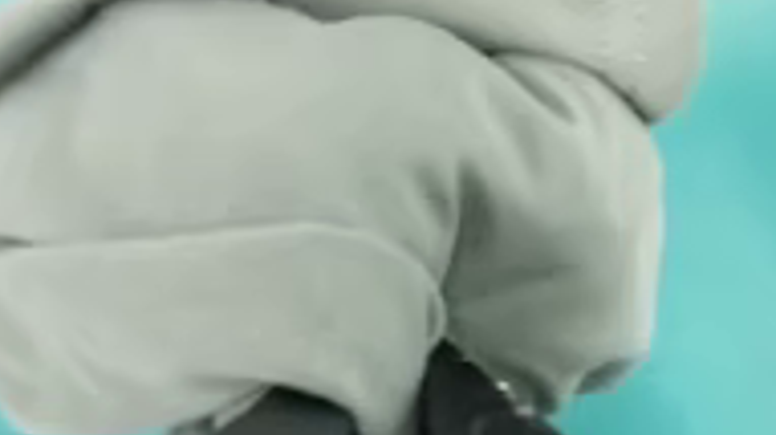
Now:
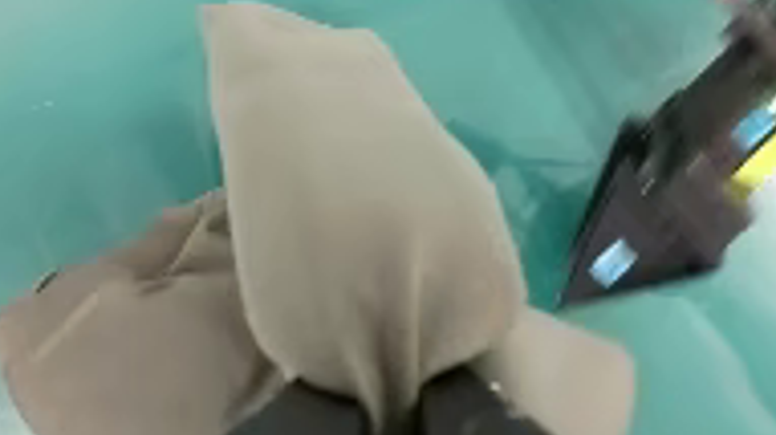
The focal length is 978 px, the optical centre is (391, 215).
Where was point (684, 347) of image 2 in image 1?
out of view
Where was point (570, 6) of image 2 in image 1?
out of view
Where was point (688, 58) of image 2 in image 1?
out of view
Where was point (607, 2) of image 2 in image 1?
out of view
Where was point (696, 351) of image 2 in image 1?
out of view
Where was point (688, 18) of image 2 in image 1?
out of view
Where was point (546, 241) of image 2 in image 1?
out of view
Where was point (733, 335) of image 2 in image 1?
out of view
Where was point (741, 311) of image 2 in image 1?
out of view
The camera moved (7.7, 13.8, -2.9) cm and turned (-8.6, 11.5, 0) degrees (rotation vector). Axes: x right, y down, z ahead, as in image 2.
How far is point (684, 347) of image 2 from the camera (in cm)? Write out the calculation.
In image 1: out of view, so can't triangulate
Depth ≈ 57.3 cm
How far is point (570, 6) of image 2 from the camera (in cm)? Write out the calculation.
In image 1: out of view, so can't triangulate
Depth ≈ 64.7 cm
